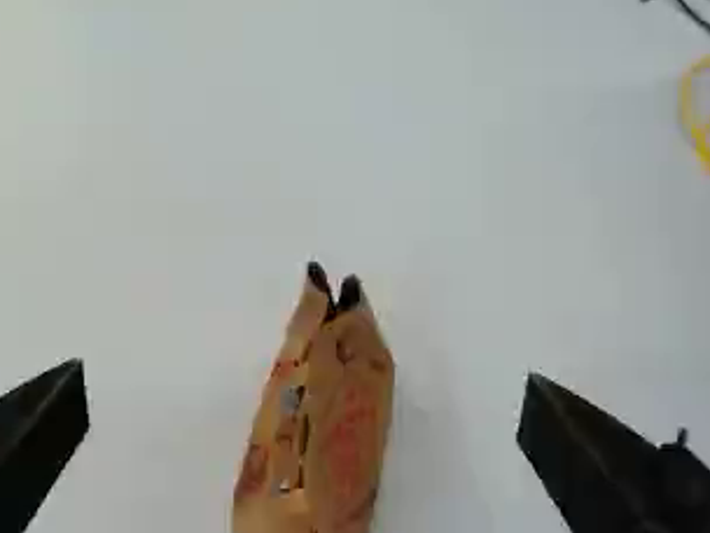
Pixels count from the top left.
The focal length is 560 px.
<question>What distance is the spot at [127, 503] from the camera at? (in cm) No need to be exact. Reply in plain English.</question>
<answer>I'd say 78 centimeters.</answer>
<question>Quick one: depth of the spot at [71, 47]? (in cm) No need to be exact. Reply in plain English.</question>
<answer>The camera is 104 centimeters from the spot at [71, 47].</answer>
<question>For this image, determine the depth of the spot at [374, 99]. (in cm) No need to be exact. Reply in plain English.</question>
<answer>It's 108 centimeters away.</answer>
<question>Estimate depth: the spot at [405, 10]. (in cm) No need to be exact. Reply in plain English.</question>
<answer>About 117 centimeters.</answer>
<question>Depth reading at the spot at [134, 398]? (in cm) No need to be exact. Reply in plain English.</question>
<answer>Somewhere near 83 centimeters.</answer>
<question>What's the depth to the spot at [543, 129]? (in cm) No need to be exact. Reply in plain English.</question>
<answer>Close to 110 centimeters.</answer>
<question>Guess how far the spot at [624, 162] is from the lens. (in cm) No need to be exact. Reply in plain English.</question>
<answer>It's about 109 centimeters away.</answer>
